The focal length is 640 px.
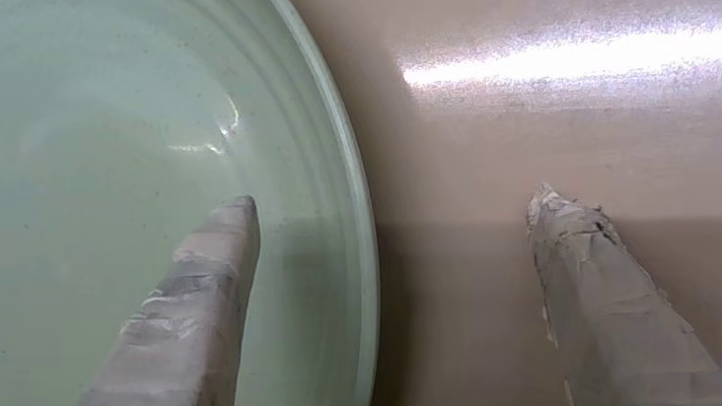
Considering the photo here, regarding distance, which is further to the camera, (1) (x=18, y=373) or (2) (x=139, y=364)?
(1) (x=18, y=373)

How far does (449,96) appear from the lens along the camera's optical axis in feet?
0.519

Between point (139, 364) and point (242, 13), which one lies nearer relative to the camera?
point (139, 364)

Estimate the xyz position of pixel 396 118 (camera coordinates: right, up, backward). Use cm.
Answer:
(0.9, 2.1, -16.4)

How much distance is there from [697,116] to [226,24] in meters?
0.108

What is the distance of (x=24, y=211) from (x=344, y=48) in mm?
102

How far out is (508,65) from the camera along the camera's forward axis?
152mm

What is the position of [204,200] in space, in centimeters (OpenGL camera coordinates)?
(-4.0, 0.0, -16.3)

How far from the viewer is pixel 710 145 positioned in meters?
0.136

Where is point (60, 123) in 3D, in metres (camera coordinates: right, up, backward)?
(-0.083, 0.022, -0.175)

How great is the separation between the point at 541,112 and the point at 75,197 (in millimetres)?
125

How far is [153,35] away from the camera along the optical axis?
165 mm

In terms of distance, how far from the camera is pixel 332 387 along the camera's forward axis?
0.153 meters

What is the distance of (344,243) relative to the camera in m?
0.152

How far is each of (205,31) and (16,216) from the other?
79 mm

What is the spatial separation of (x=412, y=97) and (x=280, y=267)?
54mm

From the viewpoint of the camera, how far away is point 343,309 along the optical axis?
0.154 metres

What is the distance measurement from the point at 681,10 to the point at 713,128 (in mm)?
26

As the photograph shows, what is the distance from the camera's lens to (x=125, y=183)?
16.9 centimetres

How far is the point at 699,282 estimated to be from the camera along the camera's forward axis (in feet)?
0.451

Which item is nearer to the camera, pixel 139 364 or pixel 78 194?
pixel 139 364
